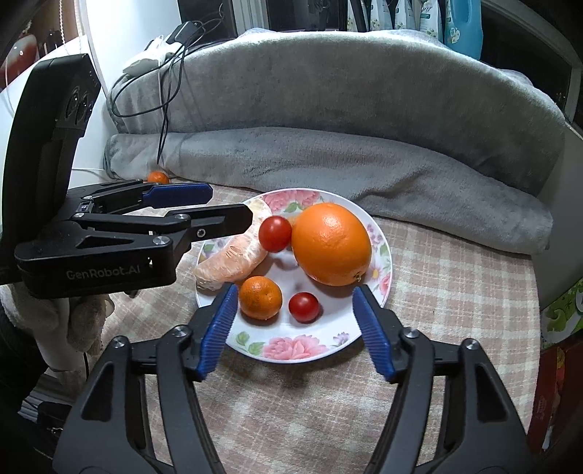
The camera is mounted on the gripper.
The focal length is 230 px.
Is the cherry tomato at (304,307) less than 0.05 meters in width? Return JSON.
Answer:
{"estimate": true}
On screen, must the pomelo segment move down or up to reach the plate at (291,350)? Return JSON.
Answer:
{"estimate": "down"}
How far should the plate at (291,350) move left/right, up/down and forward/back, in the camera's frame, to reach where the cherry tomato at (304,307) is? [m] Round it. Positive means left and down and forward. Return JSON.
Answer:
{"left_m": -0.01, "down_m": -0.03, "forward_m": 0.02}
